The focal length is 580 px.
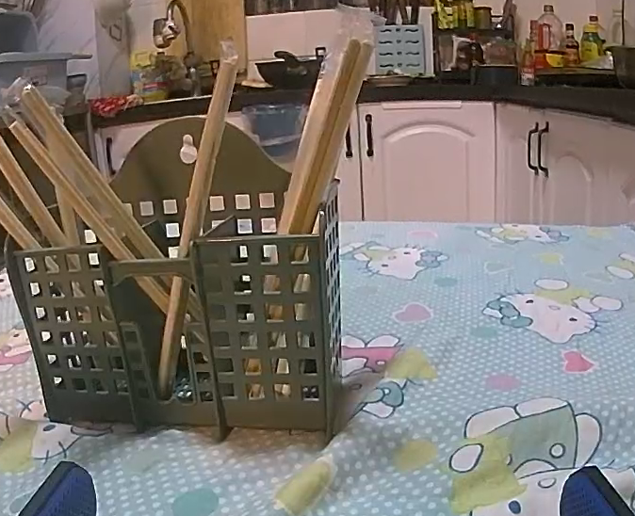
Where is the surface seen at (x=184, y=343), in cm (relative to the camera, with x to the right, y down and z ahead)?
(-7.0, 4.4, 29.7)

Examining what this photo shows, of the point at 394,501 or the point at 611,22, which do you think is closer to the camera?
the point at 394,501

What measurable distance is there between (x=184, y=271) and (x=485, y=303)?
0.260m

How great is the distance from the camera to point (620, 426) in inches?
10.12

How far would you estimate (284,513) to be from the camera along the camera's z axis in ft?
0.742

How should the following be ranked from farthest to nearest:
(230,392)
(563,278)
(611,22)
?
(611,22), (563,278), (230,392)

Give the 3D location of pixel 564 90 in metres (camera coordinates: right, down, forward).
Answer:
(0.460, -0.323, 0.989)

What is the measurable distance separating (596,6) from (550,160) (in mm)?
1220

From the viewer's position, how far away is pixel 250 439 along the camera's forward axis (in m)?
0.288

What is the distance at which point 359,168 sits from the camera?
1721 mm

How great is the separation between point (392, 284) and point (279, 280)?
0.791 ft

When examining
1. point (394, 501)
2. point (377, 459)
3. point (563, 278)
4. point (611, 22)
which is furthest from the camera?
point (611, 22)

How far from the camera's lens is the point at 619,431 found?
25.4 cm

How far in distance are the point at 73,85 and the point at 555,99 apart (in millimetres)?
1448

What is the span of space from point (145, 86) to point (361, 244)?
1.801m

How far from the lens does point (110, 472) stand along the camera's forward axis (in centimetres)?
26.1

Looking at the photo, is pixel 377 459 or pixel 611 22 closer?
pixel 377 459

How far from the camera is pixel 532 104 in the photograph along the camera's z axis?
1236mm

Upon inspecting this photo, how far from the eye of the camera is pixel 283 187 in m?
0.327

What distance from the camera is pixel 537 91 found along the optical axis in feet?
3.776

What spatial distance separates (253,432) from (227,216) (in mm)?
125

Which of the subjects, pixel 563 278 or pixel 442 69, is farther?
pixel 442 69

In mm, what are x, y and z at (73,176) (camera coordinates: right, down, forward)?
(-118, -41, 263)
